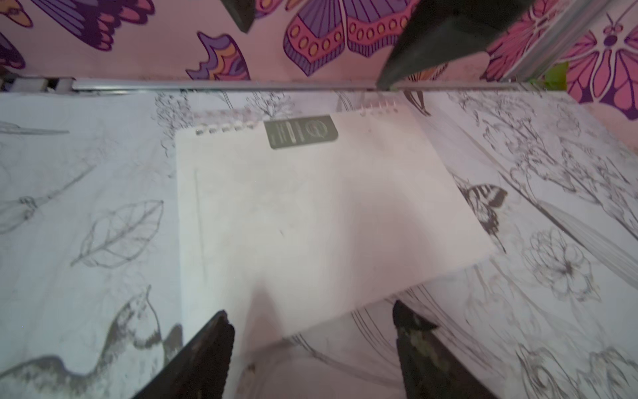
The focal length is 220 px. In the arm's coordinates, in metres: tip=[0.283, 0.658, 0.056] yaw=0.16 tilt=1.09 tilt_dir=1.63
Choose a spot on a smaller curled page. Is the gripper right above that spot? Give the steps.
Smaller curled page: at (326, 215)
Spot straight below the gripper: (303, 333)
Error right in the picture ≈ 0.013 m
Error up in the picture ≈ 0.066 m
Picture right, in the arm's axes = (cos(yaw), sin(yaw)) = (cos(0.16), sin(0.16)) = (0.987, 0.159)
Picture up, in the arm's axes = (-sin(yaw), cos(yaw)) = (-0.159, 0.987)
Move = error right · picture right + error up · picture up = 0.013 · (0.987, 0.159) + 0.066 · (-0.159, 0.987) = (0.002, 0.067) m
New position = tip + move = (0.283, 0.658) + (0.002, 0.067) = (0.285, 0.725) m
Distance to move = √(0.002² + 0.067²) = 0.067 m
Lined up (within 0.02 m)? 0.067 ≥ 0.02, so no
